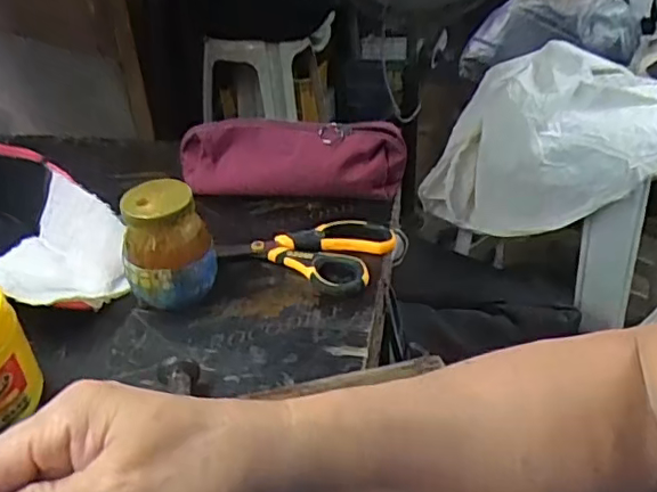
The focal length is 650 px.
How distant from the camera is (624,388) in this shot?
303 millimetres

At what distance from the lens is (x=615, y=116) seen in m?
1.061

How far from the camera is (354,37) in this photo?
225.4cm

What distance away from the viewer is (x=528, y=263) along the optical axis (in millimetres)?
1657

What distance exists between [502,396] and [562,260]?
1449mm

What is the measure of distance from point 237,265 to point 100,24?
1.201m

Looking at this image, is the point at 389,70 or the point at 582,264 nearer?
the point at 582,264

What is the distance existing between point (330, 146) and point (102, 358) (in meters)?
0.287

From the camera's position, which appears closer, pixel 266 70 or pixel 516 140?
pixel 516 140

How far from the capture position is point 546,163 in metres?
1.093

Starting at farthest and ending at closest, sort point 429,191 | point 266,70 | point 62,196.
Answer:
point 266,70, point 429,191, point 62,196

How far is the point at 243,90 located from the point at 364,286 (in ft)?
5.176

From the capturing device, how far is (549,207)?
110.3 centimetres

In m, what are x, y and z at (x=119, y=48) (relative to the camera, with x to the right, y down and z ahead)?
(-0.507, -0.479, 1.578)

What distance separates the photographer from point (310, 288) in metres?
0.542

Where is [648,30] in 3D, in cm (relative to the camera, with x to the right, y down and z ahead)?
(84.3, -56.9, 171.7)

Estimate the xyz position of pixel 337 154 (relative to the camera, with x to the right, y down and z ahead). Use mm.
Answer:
(8, -89, 628)

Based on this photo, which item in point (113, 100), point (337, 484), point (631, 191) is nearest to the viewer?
point (337, 484)

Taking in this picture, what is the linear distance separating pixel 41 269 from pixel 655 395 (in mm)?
486

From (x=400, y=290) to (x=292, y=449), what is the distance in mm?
930

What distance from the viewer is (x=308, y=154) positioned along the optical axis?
636 millimetres

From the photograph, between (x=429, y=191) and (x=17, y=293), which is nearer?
(x=17, y=293)

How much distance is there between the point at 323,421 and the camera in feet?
0.865
